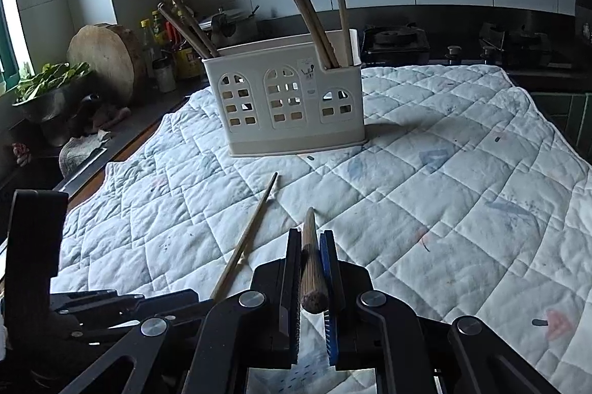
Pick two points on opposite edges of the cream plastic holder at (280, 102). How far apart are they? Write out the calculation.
True size ≈ 18.3 cm
Edges: (218, 106), (361, 85)
Size in the image = √((361 − 218)² + (106 − 85)²) = 145 px
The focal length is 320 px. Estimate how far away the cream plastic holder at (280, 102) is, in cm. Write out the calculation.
Distance = focal length × true size ÷ size in the image = 320 × 18.3 ÷ 145 = 40.4 cm
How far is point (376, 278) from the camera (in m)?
0.229
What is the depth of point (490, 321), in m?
0.172
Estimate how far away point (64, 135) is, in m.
0.713
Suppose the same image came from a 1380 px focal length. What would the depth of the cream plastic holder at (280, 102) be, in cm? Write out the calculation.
Distance = focal length × true size ÷ size in the image = 1380 × 18.3 ÷ 145 = 174.2 cm
